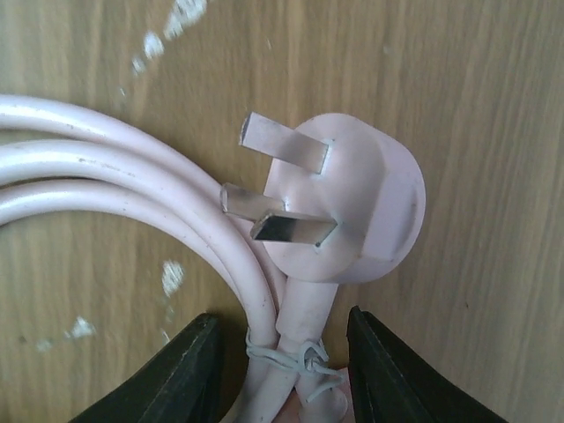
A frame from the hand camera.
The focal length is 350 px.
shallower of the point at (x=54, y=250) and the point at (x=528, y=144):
point at (x=54, y=250)
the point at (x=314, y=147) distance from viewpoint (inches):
2.9
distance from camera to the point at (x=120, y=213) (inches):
3.2
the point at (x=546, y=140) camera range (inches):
4.6
